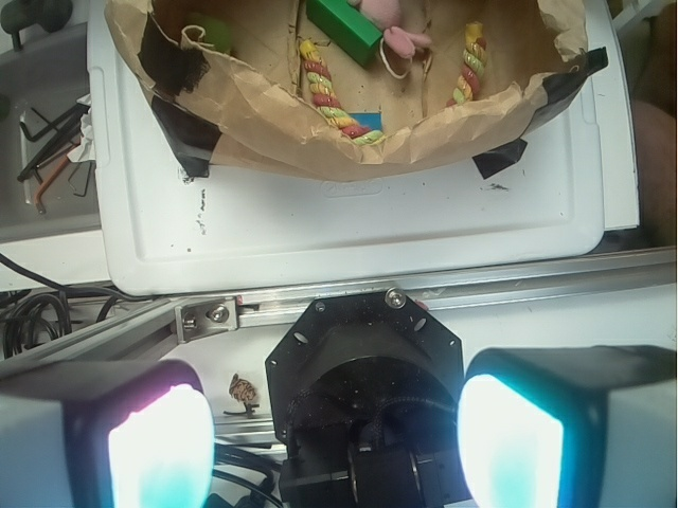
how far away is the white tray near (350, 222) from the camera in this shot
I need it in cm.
Around 28.3 centimeters
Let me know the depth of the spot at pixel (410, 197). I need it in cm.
Around 28.5 centimeters
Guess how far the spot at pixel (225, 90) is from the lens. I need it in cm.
Around 14.6 centimeters
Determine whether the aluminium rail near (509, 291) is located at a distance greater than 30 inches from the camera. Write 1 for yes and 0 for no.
0
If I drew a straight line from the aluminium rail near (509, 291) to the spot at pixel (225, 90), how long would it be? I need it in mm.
Around 267 millimeters
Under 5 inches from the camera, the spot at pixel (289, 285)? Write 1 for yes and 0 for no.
0
